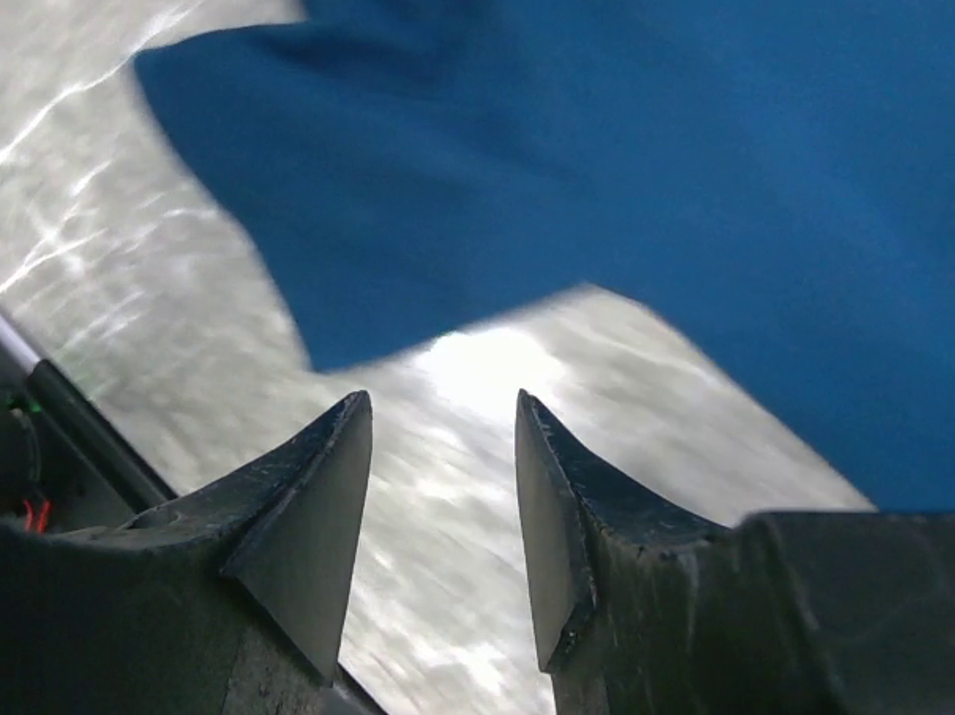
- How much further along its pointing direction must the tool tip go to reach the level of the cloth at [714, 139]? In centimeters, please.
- 11.2 centimeters
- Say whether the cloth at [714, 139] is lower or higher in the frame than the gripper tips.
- higher
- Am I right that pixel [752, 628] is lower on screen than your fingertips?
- yes
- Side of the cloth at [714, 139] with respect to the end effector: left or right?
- right
